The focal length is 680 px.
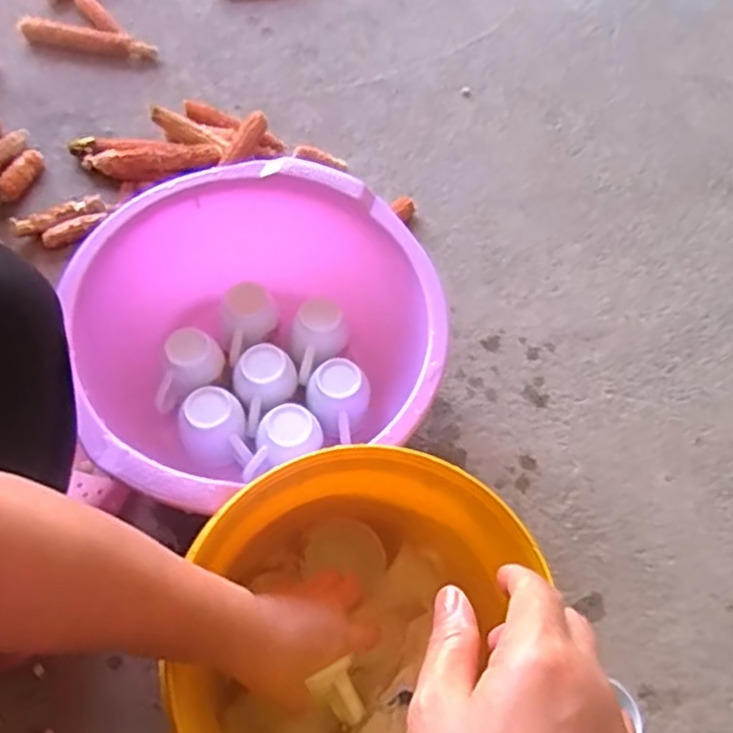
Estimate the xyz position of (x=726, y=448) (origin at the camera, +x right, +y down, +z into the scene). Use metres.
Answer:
(0.427, 0.097, 0.803)

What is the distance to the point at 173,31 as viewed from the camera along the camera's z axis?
1058mm

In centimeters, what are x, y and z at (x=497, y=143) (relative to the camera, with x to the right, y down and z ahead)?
(19.8, -33.6, 102.0)

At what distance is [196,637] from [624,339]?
0.663 meters

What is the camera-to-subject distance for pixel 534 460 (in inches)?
30.66

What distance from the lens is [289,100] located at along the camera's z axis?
103.4 cm

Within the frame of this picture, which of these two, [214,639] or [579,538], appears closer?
[214,639]

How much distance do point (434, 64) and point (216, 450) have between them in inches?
28.90

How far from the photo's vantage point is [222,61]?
1047 mm

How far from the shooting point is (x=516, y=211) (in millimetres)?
960

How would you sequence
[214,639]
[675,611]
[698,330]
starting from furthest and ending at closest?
1. [698,330]
2. [675,611]
3. [214,639]

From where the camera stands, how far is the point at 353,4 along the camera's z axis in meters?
1.146

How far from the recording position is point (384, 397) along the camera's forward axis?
2.535 feet

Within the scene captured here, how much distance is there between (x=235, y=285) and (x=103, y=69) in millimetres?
514

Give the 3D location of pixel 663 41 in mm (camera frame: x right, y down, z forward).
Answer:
(504, -552, 1150)

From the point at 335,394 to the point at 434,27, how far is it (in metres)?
0.731

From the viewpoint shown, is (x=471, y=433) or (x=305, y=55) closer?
(x=471, y=433)

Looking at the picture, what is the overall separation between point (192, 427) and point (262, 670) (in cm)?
30.0

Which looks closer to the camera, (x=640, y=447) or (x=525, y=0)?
(x=640, y=447)

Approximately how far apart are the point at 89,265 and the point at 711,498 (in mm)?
720

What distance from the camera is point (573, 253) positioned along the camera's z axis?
93.1 centimetres

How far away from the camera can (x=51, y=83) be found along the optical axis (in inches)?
40.17

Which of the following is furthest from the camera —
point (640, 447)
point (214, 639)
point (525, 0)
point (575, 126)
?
point (525, 0)
